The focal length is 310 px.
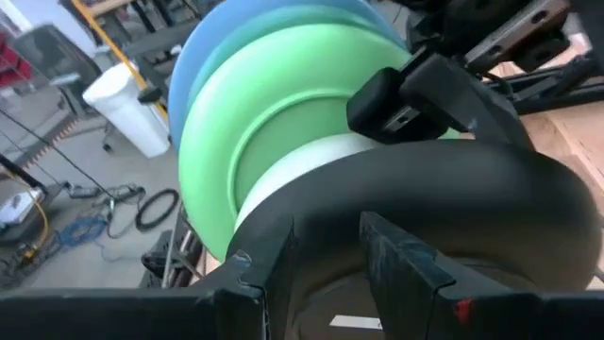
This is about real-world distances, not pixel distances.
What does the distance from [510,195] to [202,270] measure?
0.396 meters

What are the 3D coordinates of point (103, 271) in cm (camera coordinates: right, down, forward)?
(-111.2, 54.4, 167.2)

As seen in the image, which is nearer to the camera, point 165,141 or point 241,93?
point 241,93

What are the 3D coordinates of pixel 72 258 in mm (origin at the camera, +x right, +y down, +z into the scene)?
(-1430, 525, 1860)

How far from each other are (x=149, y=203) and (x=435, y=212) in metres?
2.153

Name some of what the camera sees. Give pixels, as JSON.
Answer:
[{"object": "light green plate", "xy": [283, 123]}]

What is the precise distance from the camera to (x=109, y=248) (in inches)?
70.59

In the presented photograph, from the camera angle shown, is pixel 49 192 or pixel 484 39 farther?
pixel 49 192

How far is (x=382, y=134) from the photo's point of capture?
6.38 inches

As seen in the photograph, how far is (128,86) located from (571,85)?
2379 mm

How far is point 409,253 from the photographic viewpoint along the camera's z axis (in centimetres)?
7.3

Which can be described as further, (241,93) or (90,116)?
(90,116)

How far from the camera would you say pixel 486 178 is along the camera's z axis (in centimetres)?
10.6

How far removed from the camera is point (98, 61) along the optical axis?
282.7cm

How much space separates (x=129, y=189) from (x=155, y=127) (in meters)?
0.517

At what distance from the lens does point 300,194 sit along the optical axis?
0.383ft

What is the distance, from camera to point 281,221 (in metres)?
0.094

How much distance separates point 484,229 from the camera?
10.8cm
